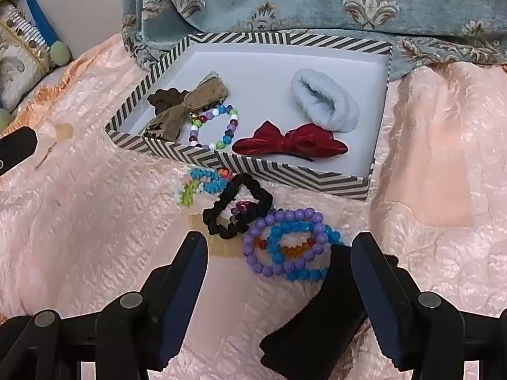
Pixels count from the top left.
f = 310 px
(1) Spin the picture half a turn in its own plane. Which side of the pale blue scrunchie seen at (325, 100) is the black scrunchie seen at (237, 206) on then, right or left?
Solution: Right
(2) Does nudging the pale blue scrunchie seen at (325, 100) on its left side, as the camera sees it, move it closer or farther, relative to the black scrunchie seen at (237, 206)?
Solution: Farther
